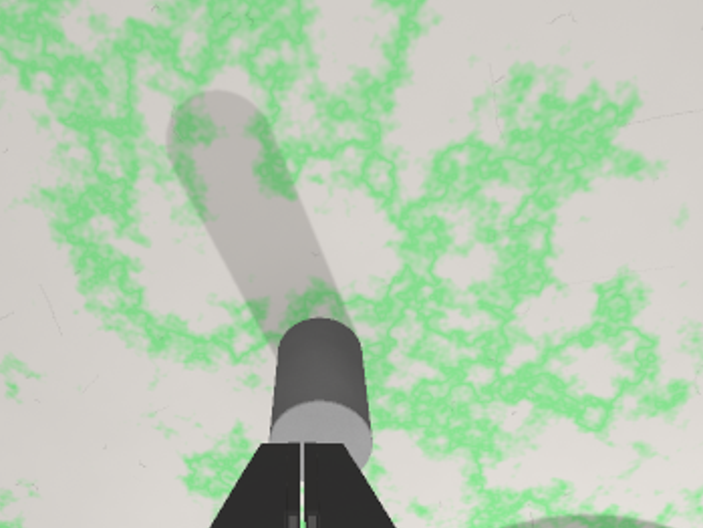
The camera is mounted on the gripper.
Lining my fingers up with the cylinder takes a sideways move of 0.3 in right.
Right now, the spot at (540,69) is 7.2 in from the gripper tips.
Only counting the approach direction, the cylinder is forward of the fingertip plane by 4.3 in.
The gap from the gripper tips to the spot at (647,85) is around 7.9 in.
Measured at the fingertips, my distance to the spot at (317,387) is 4.6 in.
